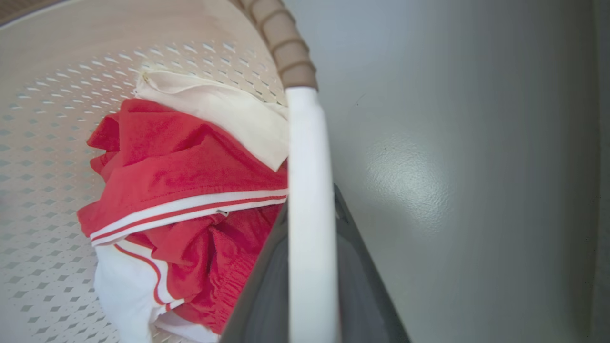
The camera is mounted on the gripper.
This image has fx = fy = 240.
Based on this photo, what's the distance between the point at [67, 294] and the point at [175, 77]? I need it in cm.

21.3 cm.

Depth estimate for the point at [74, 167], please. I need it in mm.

208 mm.

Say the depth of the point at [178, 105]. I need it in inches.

7.3 in.

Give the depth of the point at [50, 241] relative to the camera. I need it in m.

0.195 m.

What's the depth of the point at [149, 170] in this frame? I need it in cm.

15.1 cm.

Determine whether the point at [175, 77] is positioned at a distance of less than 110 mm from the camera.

No.

